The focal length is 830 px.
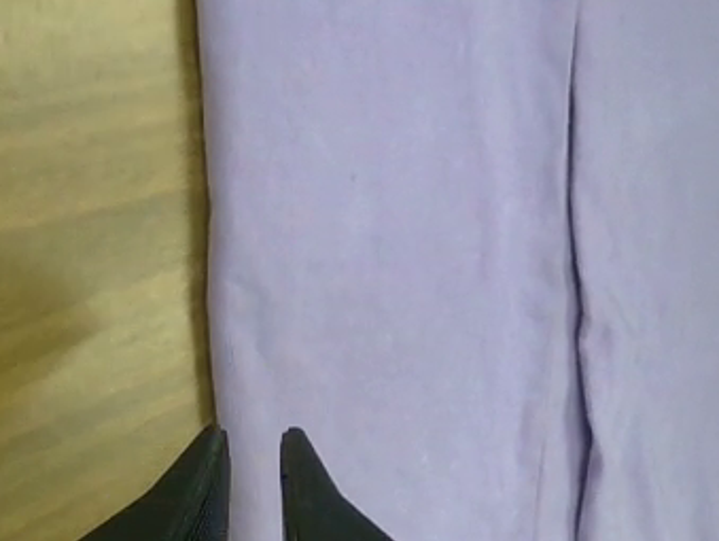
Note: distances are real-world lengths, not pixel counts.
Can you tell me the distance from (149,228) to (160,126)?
0.02 meters

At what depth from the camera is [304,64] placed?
197 mm

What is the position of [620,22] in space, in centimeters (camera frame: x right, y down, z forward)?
(7.6, -7.3, 25.8)

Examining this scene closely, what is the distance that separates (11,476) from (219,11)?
0.363 ft

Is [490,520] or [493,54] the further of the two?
[490,520]

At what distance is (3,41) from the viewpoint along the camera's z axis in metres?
0.16

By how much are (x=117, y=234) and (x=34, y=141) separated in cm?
2.6

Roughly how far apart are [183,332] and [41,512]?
52mm

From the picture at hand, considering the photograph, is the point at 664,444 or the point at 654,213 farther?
the point at 664,444

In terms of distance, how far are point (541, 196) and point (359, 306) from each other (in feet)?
0.23

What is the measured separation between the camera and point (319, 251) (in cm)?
20.7

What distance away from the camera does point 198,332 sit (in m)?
0.19

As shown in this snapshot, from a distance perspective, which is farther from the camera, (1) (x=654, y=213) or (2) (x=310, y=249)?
(1) (x=654, y=213)

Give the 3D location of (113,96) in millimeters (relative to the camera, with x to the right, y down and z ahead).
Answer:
(-52, -36, 174)

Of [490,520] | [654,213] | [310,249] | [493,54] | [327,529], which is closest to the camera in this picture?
[327,529]

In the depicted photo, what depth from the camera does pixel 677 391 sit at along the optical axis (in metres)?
0.31

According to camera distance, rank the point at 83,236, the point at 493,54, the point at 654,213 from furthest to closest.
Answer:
1. the point at 654,213
2. the point at 493,54
3. the point at 83,236

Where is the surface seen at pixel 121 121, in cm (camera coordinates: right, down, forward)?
(-5.1, -3.1, 17.6)

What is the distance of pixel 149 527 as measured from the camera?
0.302 feet

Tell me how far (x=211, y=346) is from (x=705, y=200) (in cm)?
18.8

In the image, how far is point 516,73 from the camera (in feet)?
0.77

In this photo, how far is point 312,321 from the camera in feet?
0.69

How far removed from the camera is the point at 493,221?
241 millimetres
